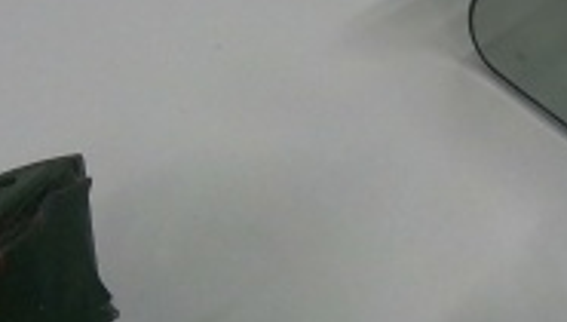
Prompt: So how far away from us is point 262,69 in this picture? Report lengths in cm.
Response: I'd say 16.3 cm.

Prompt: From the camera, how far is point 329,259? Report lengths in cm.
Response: 13.2 cm from the camera.

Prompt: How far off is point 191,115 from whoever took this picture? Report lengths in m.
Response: Depth: 0.151 m.

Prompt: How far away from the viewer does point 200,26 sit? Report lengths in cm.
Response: Maybe 16.9 cm.

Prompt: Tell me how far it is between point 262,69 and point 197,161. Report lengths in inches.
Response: roughly 1.3 in

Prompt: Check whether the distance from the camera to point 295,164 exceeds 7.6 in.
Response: No.

